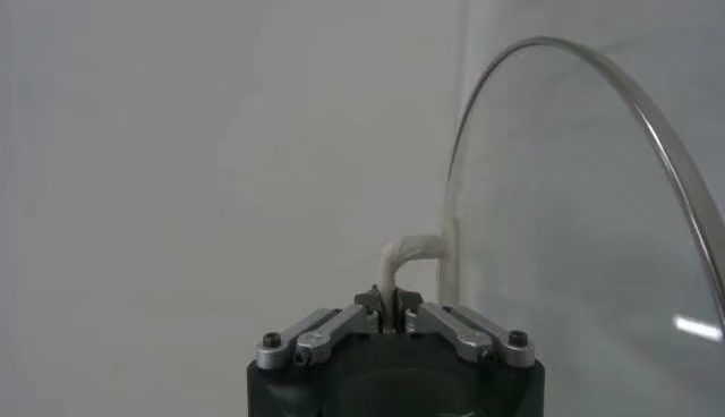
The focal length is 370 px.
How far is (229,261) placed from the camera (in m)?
0.426
